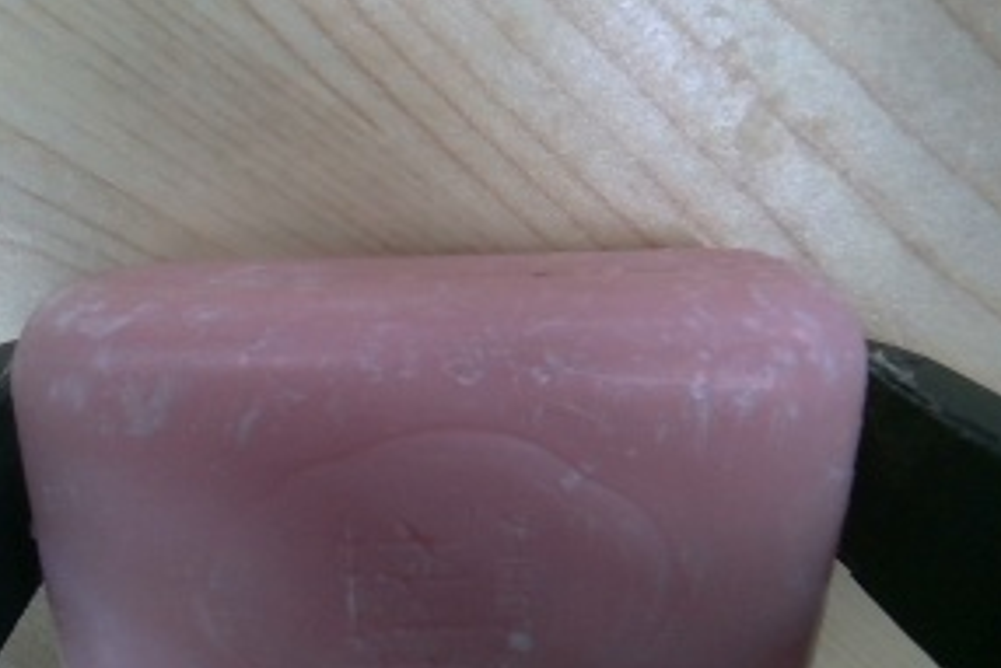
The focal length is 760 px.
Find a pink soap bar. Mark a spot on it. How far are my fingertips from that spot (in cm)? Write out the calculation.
Where the fingertips would meet: pixel (450, 383), depth ≈ 11.2 cm
Pink soap bar: pixel (439, 487), depth ≈ 6.2 cm
Ahead = object depth − fingertip depth = 6.2 − 11.2 = -5.0 cm
Right of the fingertips ≈ -0.5 cm
Down from the fingertips ≈ 0.6 cm
Total distance = √(ahead² + right² + down²) = √((-5.0)² + (-0.5)² + 0.6²) = 5.1 cm
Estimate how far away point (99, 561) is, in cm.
6.5
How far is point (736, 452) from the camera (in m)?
0.06
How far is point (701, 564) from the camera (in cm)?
6.4
